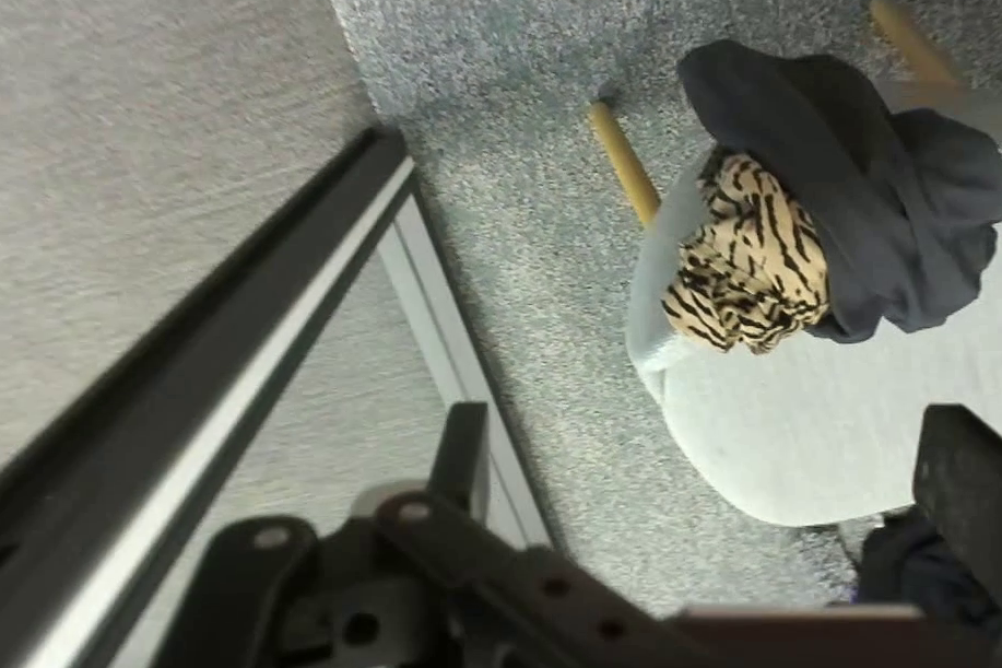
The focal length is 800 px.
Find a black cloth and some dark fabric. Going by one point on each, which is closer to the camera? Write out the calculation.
Black cloth: pixel (898, 177), depth: about 42.2 cm
Dark fabric: pixel (914, 574), depth: about 143.1 cm
Depths: 42.2 < 143.1
Closer to the camera: black cloth
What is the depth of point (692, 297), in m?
0.485
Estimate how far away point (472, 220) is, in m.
1.295
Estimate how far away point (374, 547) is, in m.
0.112
